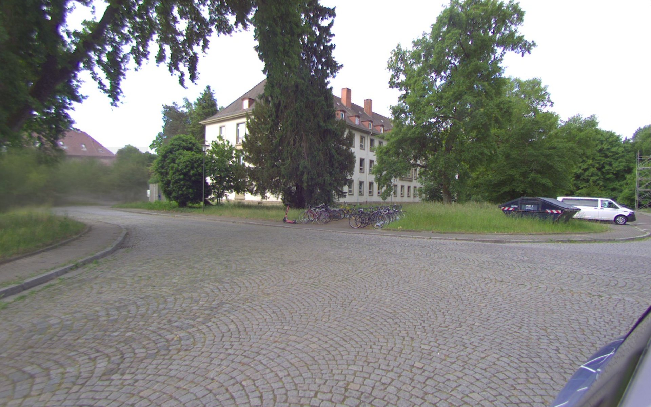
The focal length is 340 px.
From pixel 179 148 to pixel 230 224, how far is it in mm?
15961

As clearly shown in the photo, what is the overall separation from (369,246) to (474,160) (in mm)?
26775

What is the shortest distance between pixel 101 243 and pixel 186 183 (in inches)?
771

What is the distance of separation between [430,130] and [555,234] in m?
20.4

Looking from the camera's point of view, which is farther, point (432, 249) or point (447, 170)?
point (447, 170)

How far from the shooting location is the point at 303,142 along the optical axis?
85.6 ft

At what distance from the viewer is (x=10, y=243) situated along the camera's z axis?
840 centimetres

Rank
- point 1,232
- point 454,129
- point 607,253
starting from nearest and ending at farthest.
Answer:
1. point 607,253
2. point 1,232
3. point 454,129

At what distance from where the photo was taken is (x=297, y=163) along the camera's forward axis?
2559 centimetres

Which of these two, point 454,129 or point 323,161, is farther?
point 454,129

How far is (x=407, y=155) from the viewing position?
37.6 metres

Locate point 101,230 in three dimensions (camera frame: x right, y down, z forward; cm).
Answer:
(-900, 121, 1378)

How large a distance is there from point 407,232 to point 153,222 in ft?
44.2

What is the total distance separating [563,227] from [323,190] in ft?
49.7

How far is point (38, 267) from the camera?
683cm

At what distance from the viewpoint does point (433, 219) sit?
55.1ft

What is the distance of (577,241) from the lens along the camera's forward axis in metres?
13.1

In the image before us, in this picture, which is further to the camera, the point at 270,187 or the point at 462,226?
the point at 270,187

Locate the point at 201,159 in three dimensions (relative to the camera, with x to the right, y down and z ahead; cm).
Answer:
(-1067, -344, 2997)

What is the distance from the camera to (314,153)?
83.2 ft

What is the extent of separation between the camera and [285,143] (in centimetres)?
2589

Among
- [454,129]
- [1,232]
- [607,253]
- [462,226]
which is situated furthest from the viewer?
[454,129]

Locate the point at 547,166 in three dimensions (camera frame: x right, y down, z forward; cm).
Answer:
(2901, -413, 4322)
